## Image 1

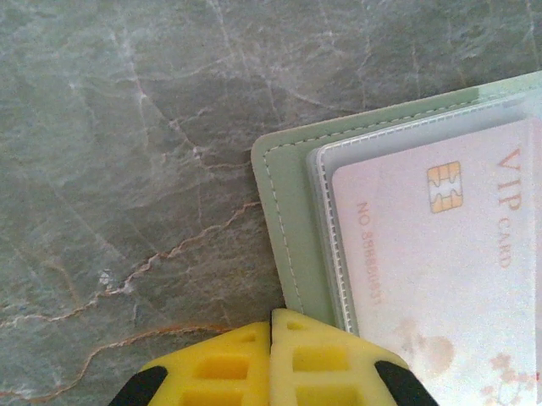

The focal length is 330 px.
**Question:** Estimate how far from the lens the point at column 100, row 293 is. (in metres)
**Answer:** Approximately 0.085 metres.

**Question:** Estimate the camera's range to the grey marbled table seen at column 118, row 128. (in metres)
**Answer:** About 0.076 metres from the camera.

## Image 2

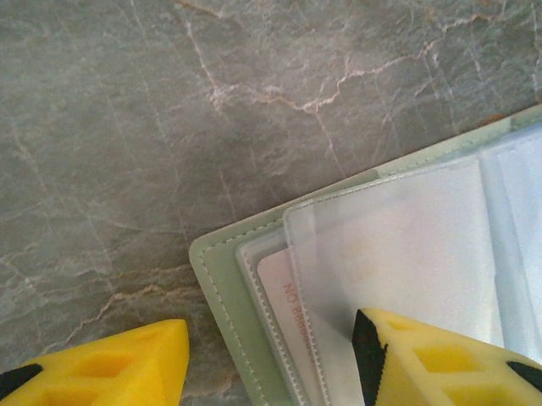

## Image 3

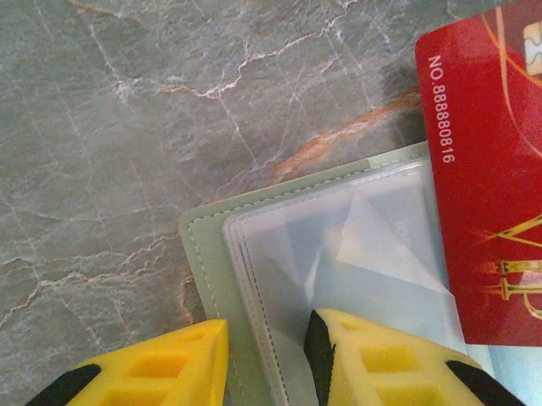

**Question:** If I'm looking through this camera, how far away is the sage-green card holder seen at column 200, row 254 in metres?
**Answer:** 0.098 metres.

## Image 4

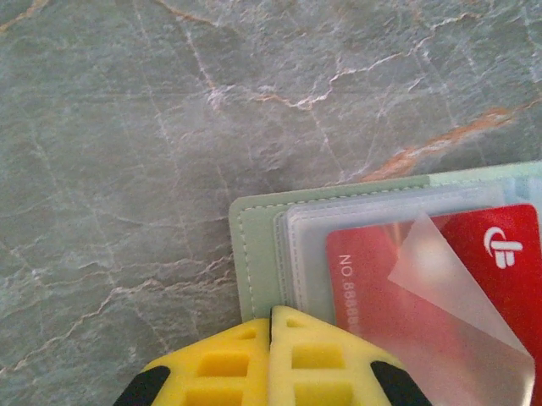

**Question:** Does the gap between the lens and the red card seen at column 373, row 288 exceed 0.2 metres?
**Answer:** nope

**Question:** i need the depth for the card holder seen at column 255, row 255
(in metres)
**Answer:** That's 0.092 metres.

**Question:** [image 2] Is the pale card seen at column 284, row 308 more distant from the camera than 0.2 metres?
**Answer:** nope

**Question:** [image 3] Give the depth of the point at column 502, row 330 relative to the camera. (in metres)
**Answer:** Estimated at 0.089 metres.

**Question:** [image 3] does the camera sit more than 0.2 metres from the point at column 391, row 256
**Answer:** nope

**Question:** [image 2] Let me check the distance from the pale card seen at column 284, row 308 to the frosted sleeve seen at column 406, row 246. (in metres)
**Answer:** Roughly 0.041 metres in a straight line.

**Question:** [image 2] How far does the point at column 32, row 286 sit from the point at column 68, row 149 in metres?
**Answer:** Estimated: 0.038 metres.

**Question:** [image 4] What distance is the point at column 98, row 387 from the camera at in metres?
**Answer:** The point at column 98, row 387 sits about 0.094 metres away.

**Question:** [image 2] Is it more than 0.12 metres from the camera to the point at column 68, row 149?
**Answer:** nope

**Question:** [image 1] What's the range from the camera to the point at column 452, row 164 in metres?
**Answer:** The point at column 452, row 164 sits about 0.079 metres away.

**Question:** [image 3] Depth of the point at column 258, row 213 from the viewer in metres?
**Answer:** Looks like 0.096 metres.

